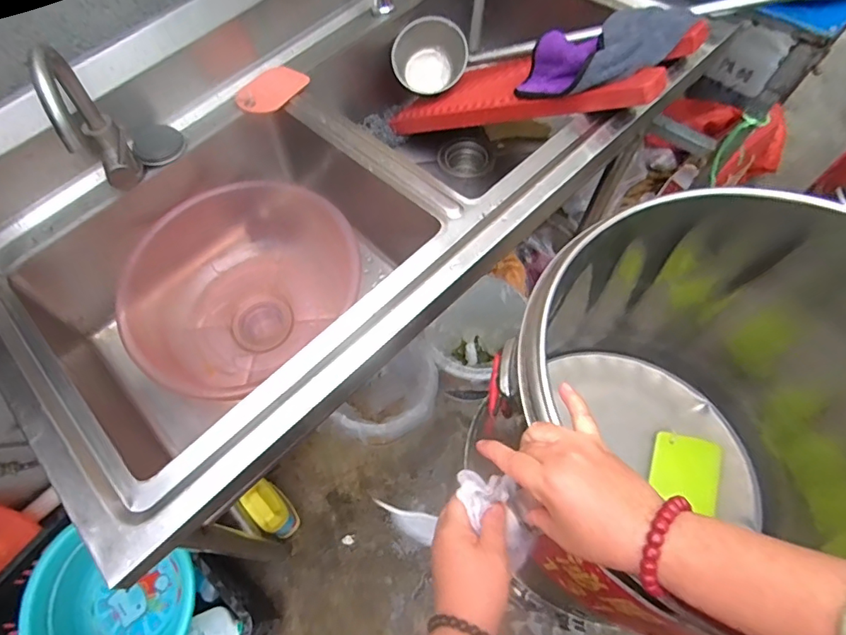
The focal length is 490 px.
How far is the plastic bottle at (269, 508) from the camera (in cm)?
114.7
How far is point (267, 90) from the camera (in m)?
0.830
